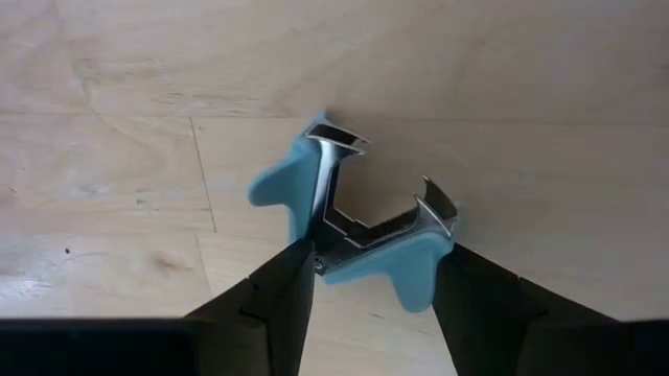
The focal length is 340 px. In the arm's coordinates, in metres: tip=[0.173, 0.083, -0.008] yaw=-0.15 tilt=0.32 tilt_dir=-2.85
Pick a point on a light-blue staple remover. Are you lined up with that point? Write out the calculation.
Light-blue staple remover: pixel (355, 224)
Spot straight below the gripper: (367, 247)
Offset right in the picture ≈ -0.004 m
Offset up in the picture ≈ 0.011 m
Picture right, in the arm's axes = (cos(yaw), sin(yaw)) = (cos(-0.15), sin(-0.15)) = (0.989, -0.149)
Picture up, in the arm's axes = (-sin(yaw), cos(yaw)) = (0.149, 0.989)
Move = offset right × picture right + offset up × picture up = -0.004 × (0.989, -0.149) + 0.011 × (0.149, 0.989) = (-0.002, 0.011) m
Goal = tip + move = (0.173, 0.083) + (-0.002, 0.011) = (0.171, 0.094) m
Distance to move = √((-0.002)² + 0.011²) = 0.011 m
Lined up (within 0.02 m)? 0.011 < 0.02, so yes
